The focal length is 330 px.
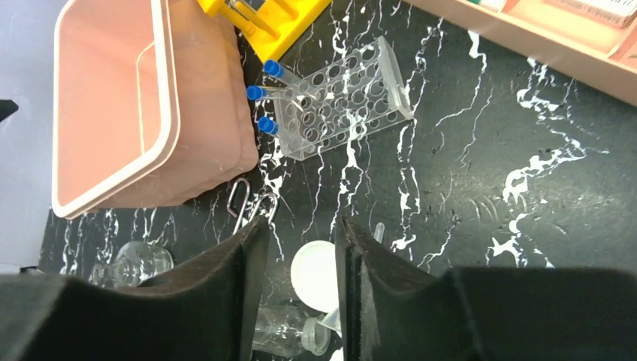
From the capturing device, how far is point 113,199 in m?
0.342

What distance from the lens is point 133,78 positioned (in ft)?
1.608

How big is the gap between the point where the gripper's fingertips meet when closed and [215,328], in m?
0.083

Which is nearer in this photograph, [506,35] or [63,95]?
[506,35]

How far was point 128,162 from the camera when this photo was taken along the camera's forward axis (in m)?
0.436

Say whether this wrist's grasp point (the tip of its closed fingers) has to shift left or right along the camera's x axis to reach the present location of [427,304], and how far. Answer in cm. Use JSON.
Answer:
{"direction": "right", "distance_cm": 2.3}

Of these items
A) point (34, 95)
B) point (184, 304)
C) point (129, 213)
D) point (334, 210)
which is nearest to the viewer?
point (184, 304)

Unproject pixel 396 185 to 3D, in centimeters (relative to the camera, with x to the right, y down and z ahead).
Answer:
(7.3, 0.2, 30.9)

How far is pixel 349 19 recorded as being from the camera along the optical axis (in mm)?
365

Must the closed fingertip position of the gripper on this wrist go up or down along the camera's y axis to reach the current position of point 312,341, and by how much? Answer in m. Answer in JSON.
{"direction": "down", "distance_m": 0.125}

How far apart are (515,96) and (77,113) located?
1.594ft

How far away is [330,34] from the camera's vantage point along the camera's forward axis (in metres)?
0.375

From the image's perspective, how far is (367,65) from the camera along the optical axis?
343 millimetres

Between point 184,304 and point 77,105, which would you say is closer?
point 184,304

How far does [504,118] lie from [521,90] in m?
0.026

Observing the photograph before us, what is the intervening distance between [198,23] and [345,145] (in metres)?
0.214

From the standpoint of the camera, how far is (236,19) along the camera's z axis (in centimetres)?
39.1

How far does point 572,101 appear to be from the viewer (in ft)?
0.810

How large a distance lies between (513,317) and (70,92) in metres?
0.517

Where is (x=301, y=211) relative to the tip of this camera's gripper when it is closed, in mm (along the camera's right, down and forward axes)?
(-11, 14, 212)

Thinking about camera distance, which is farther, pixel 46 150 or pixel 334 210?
pixel 46 150

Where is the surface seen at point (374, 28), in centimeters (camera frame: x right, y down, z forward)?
(5.9, -16.6, 34.6)

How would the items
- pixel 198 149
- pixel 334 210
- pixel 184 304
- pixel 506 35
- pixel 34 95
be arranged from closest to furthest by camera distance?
pixel 184 304, pixel 506 35, pixel 198 149, pixel 334 210, pixel 34 95

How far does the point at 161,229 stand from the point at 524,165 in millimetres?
468

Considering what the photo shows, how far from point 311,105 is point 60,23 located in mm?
358

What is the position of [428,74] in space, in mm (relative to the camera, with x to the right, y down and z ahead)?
(104, -104, 309)

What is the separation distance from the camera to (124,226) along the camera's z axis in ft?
1.767
